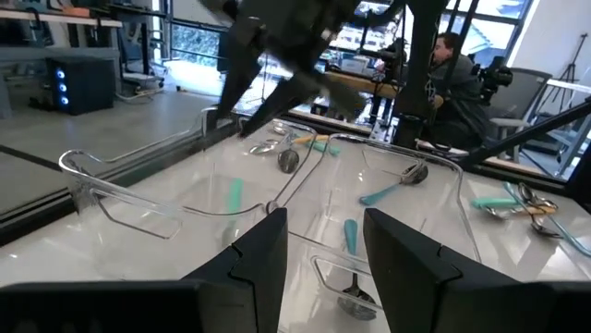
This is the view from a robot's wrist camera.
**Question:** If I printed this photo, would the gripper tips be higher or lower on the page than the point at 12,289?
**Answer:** Higher.

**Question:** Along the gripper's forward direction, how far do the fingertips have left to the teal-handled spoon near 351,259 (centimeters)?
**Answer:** Roughly 5.7 cm.

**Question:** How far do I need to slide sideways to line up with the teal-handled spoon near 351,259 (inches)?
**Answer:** Right by 0.9 in.

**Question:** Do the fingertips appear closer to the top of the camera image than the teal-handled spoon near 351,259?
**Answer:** Yes.

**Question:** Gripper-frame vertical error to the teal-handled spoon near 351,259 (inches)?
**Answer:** Down by 2.3 in.

